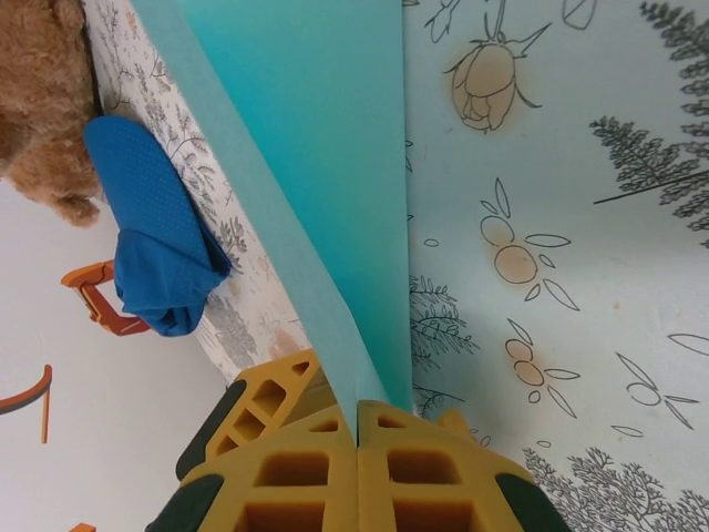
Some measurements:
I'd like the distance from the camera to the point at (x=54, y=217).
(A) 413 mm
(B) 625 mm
B
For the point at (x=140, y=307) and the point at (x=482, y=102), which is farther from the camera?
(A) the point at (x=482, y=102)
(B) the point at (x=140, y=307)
B
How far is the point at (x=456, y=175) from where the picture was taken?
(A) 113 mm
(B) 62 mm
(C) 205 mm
A
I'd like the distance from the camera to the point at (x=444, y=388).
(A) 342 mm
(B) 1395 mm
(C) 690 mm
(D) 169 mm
D
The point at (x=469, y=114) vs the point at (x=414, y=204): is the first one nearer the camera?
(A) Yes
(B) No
A
